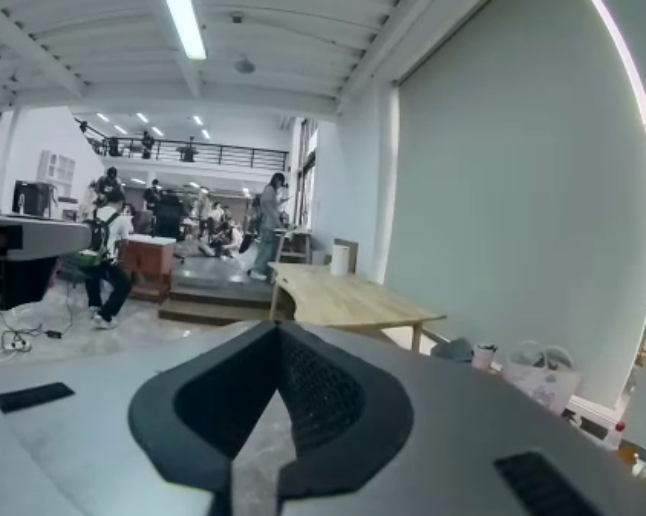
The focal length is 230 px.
When you look at this picture and think about how far things are from the camera, which would you say is nearer, pixel x=323, y=120 or pixel x=453, y=310?
pixel x=453, y=310
In this picture, how far from the camera is pixel x=447, y=299? Use m. Number only.
1.49
What is the distance between the camera and pixel x=326, y=218? Use m. Number only.
3.40
Tell me the distance from the viewpoint to pixel x=276, y=77. Use m. Number only.
2.21
Estimate how far from the lens pixel x=388, y=6 is. Use m. Number only.
1.19
I'm wondering how far pixel x=323, y=120 is from pixel x=138, y=254. Use m. Number only.
3.02
